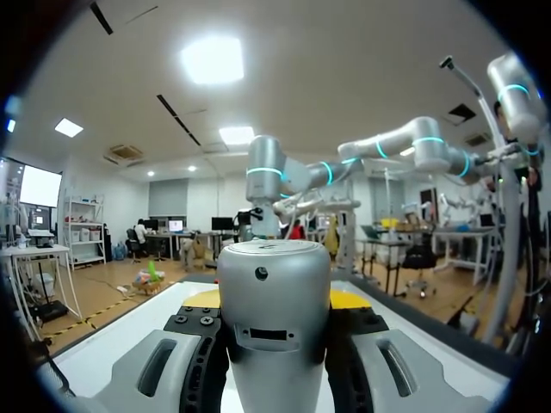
Prompt: From where this photo was taken, how far away is point x=182, y=261?
A. 16.9 ft
B. 7.2 ft
C. 11.0 ft
Response: C

Prompt: What distance separates point x=196, y=91 from the camera?
A. 17.1 ft
B. 5.9 ft
C. 3.5 ft
D. 10.0 ft
Response: B

Prompt: Would you say point x=373, y=279 or point x=394, y=185 is farther from the camera?
A. point x=394, y=185
B. point x=373, y=279
Response: A

Prompt: Tell me the distance from the camera to point x=378, y=180.
A. 15.7 ft
B. 29.6 ft
Response: A

Prompt: I'd like the distance from the camera to point x=155, y=291.
A. 6.4 ft
B. 12.5 ft
Response: A

Prompt: Measure how far point x=378, y=180 and point x=196, y=91 are from each other.
A. 29.0 ft
B. 16.5 ft
C. 90.0 ft
D. 51.1 ft
Response: B

